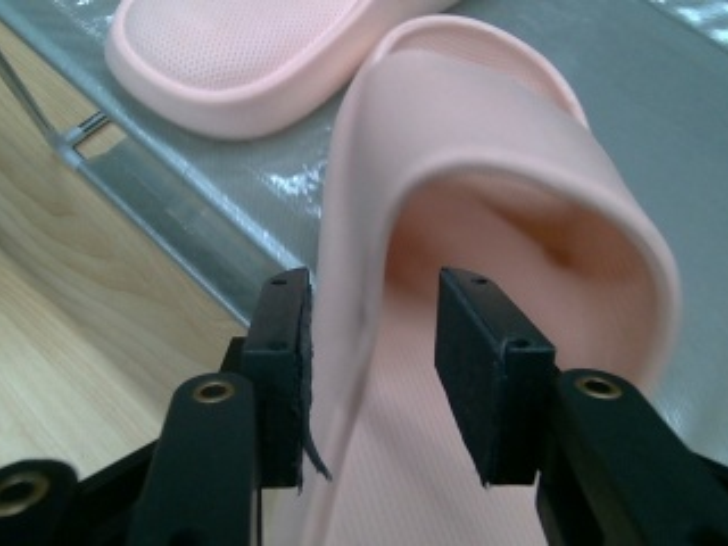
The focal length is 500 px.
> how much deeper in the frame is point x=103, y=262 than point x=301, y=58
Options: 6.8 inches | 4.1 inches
6.8 inches
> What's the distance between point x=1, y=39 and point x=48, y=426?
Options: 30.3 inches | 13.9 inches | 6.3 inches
13.9 inches
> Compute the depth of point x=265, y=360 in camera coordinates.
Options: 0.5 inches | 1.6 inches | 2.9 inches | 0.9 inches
2.9 inches
